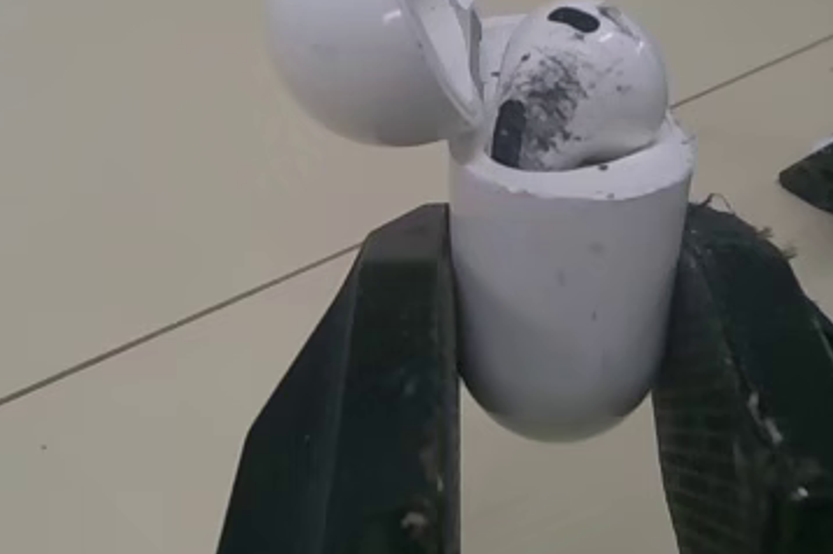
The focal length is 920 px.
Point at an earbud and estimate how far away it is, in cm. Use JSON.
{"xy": [580, 91], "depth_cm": 7.1}
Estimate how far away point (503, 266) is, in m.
0.074
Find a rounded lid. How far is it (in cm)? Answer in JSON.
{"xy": [373, 22], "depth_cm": 6.8}
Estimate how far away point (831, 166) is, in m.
0.313
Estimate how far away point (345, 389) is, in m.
0.064
